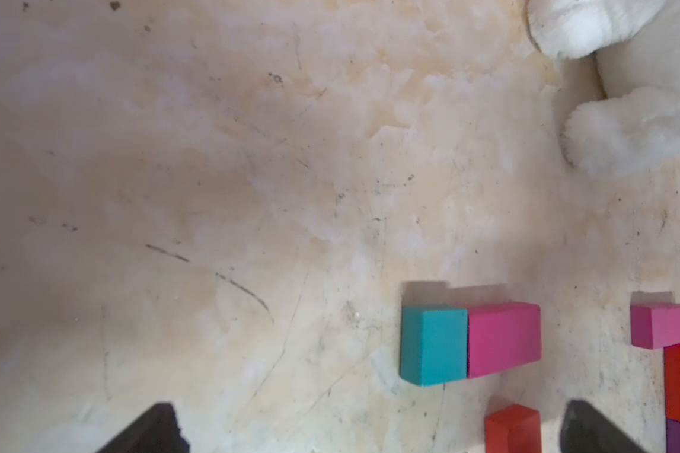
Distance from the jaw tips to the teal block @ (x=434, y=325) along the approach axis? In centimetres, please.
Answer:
~7.1 centimetres.
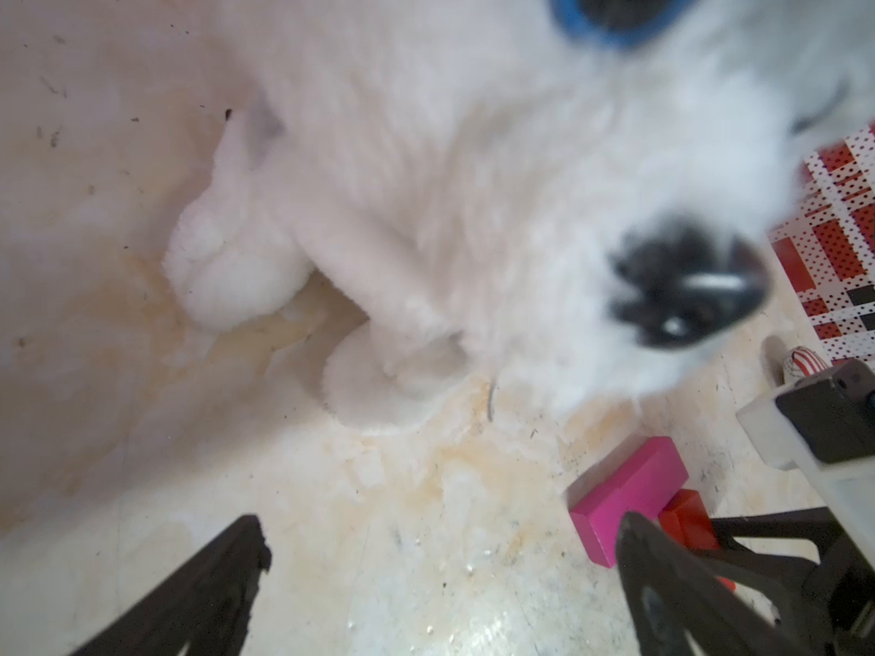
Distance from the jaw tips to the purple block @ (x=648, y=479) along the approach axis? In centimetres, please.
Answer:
~10.0 centimetres.
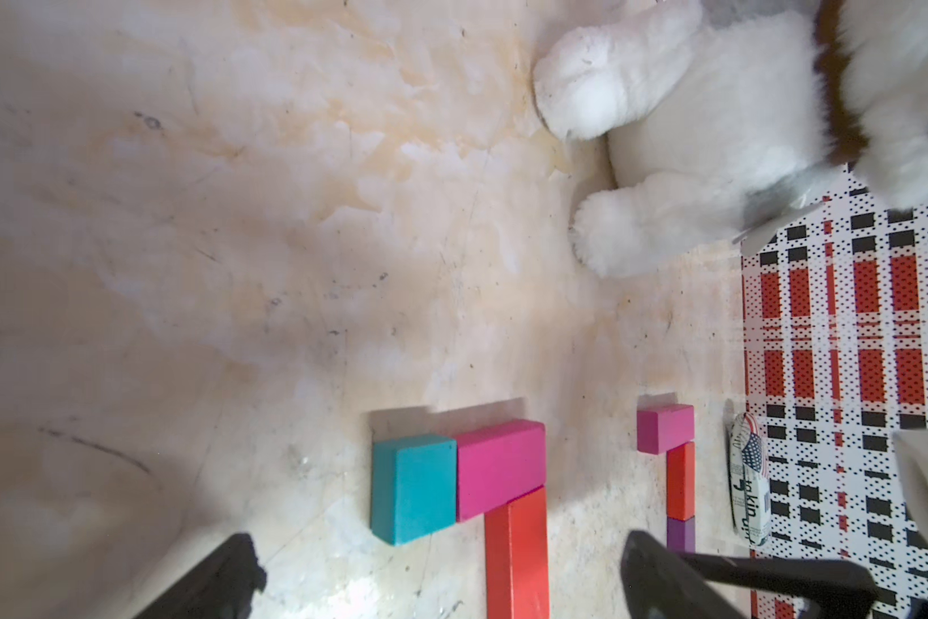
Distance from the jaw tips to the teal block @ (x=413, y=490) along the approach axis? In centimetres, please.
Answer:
~3.3 centimetres.
